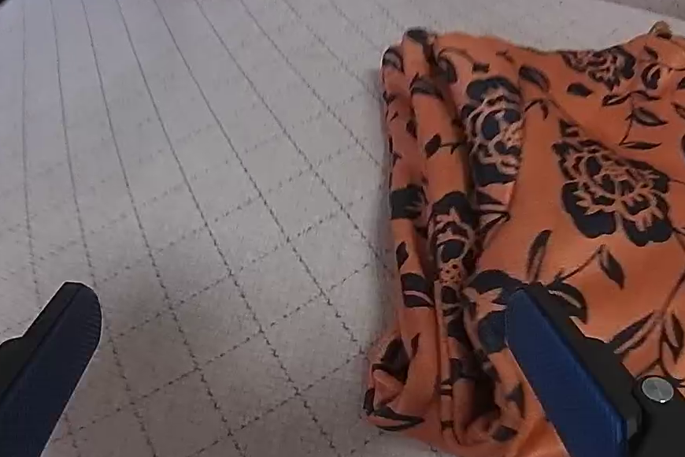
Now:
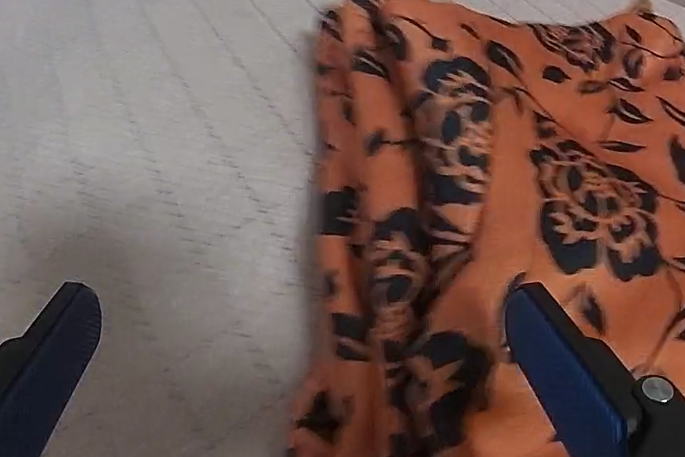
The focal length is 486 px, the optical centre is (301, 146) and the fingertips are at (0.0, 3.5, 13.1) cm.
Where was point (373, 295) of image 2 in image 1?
[433, 259]
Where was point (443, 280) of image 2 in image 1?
[487, 241]
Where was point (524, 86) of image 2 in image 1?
[551, 98]
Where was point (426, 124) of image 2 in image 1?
[471, 128]
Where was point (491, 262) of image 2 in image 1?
[523, 225]
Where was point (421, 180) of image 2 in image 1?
[469, 170]
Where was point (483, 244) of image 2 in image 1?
[516, 212]
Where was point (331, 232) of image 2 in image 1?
[399, 217]
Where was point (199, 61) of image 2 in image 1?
[284, 94]
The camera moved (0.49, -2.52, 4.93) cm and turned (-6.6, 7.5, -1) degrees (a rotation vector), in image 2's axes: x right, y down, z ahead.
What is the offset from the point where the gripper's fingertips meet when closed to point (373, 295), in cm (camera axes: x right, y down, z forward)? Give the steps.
Match in image 1: (433, 259)
Lens distortion: small
Corrected for the turn = (433, 259) rotated by (6.6, -7.5, 1) degrees = (363, 201)
Parallax in y = 201 - 295 = -94 px
Pixels from centre = 201 - 146 = 55 px
Depth = (focal length * move down - pixels from centre * move ahead) / parallax = (486 * (-2.52) - 55 * 4.93) / (-94) = (-1224.72 - 271.15) / (-94) = -1495.87 / (-94) = 15.9 cm
Right of the camera ~ 2.5 cm
Down from the camera ~ 5.1 cm
Offset = (right, down, depth) - fingertips = (2.5, 5.1, 15.9) - (0.0, 3.5, 13.1) = (2.5, 1.6, 2.8) cm
Between the fingers? no
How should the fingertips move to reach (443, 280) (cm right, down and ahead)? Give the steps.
Match in image 1: (487, 241)
Lens distortion: significant, but it mostly cancels in the depth
Corrected for the turn = (487, 241) rotated by (6.6, -7.5, 1) degrees = (414, 184)
Parallax in y = 184 - 280 = -96 px
Pixels from centre = 184 - 146 = 38 px
Depth = (focal length * move down - pixels from centre * move ahead) / parallax = (486 * (-2.52) - 38 * 4.93) / (-96) = (-1224.72 - 187.34) / (-96) = -1412.06 / (-96) = 14.7 cm
Right of the camera ~ 4.6 cm
Down from the camera ~ 4.3 cm
Offset = (right, down, depth) - fingertips = (4.6, 4.3, 14.7) - (0.0, 3.5, 13.1) = (4.6, 0.8, 1.6) cm
Between the fingers? maybe
